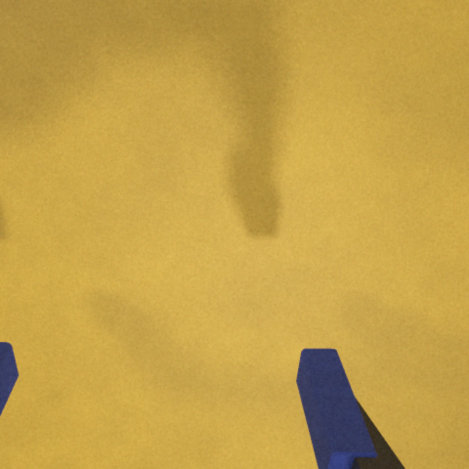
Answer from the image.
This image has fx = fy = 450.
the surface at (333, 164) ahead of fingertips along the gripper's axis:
0.051 metres
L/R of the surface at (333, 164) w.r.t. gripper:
right
